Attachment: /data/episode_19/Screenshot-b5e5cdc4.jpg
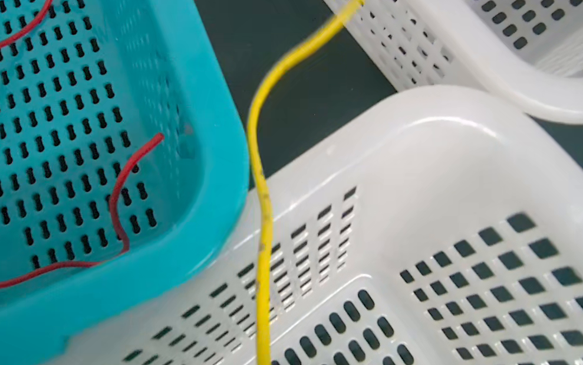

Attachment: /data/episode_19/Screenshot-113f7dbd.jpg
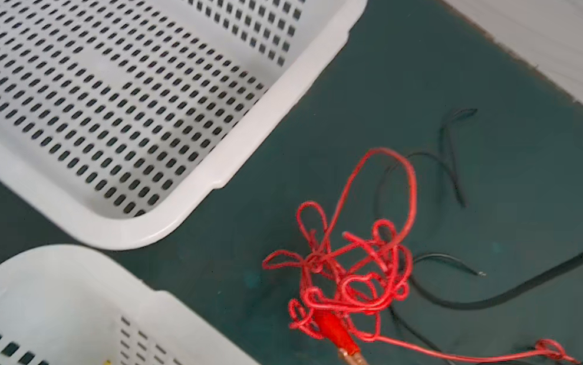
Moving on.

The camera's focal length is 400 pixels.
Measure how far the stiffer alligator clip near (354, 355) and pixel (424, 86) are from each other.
0.27 m
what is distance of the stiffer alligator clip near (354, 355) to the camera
0.25 m
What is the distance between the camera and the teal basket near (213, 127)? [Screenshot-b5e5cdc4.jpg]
0.11 m
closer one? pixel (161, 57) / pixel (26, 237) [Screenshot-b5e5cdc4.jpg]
pixel (161, 57)
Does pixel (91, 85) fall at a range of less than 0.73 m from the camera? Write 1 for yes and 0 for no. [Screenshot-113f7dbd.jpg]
1
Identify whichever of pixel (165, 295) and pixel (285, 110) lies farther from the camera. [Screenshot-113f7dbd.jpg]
pixel (285, 110)
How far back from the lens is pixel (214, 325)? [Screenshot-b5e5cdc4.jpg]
0.14 m
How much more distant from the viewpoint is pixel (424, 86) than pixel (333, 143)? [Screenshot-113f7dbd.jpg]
0.06 m
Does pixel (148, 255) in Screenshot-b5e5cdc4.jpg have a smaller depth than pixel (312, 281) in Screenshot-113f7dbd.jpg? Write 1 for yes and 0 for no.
1
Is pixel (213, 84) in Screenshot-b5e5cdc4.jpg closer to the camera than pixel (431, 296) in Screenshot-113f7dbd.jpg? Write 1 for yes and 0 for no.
1
